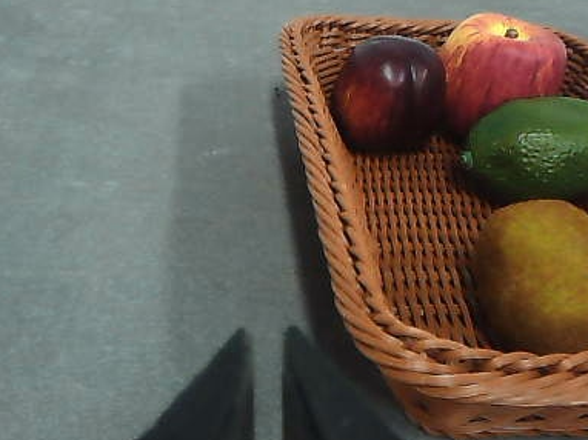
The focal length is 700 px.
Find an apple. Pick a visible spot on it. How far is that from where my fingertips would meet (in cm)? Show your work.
Where the fingertips would meet: at (274, 348), depth ≈ 12.3 cm
Apple: at (501, 57), depth ≈ 37.2 cm
Forward = object depth − fingertip depth = 37.2 − 12.3 = 24.9 cm
Right of the fingertips ≈ 12.2 cm
Down from the fingertips ≈ -9.5 cm
Distance = √(forward² + right² + down²) = √(24.9² + 12.2² + (-9.5)²) = 29.3 cm
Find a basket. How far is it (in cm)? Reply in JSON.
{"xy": [399, 217], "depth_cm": 34.8}
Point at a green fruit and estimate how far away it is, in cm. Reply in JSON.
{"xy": [556, 145], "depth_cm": 33.5}
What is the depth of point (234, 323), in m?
0.289
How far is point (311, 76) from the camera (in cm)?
36.0
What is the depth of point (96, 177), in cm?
37.0
